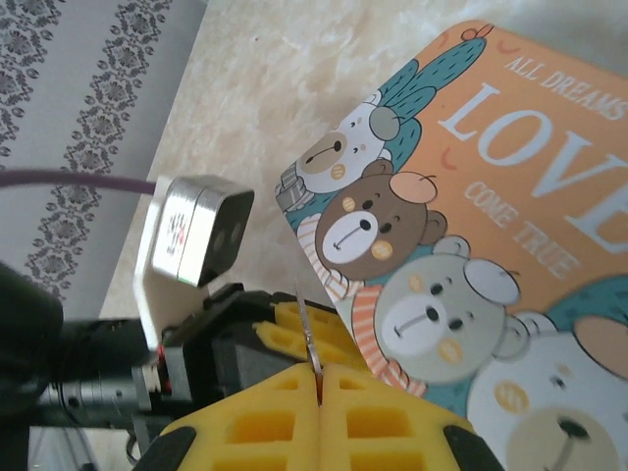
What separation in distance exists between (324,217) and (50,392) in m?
0.155

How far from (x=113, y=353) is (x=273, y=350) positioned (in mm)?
84

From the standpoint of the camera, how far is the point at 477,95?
0.154 meters

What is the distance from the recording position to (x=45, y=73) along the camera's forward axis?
56.5 cm

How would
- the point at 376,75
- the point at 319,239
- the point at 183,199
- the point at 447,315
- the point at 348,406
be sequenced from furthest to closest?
the point at 376,75 → the point at 319,239 → the point at 183,199 → the point at 447,315 → the point at 348,406

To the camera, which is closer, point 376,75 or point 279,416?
point 279,416

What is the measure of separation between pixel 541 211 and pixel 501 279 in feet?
0.084

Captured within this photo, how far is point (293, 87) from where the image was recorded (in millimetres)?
392

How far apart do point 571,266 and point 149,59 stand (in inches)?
28.24

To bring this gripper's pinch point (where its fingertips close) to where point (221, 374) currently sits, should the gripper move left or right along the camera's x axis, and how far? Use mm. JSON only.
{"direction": "left", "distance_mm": 39}

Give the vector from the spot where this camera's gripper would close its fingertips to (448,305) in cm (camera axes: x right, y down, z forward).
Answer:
(4.6, -1.2, 4.0)

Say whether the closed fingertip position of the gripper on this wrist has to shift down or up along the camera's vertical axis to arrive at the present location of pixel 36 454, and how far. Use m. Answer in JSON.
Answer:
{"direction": "down", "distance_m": 0.324}

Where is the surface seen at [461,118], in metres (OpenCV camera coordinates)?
(0.059, -0.049, 0.154)

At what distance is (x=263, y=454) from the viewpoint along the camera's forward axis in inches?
2.29

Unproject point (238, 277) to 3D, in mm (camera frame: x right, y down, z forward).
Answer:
(-73, 37, 376)

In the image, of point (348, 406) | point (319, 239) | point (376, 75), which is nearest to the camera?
point (348, 406)

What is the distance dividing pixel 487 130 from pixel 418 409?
115 mm

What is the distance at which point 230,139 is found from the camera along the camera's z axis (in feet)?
1.503

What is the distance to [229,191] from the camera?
161 mm

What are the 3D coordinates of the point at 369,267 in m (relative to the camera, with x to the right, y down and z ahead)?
(0.023, 0.011, 0.158)

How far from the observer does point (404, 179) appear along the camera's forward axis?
0.539 ft

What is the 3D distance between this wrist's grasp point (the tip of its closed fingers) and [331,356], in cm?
7.0

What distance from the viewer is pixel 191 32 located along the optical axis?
68.8cm

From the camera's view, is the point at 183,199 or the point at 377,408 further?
the point at 183,199

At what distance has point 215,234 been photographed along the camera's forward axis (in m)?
0.155

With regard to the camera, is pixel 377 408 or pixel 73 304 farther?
pixel 73 304

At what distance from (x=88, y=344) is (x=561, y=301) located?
0.202 meters
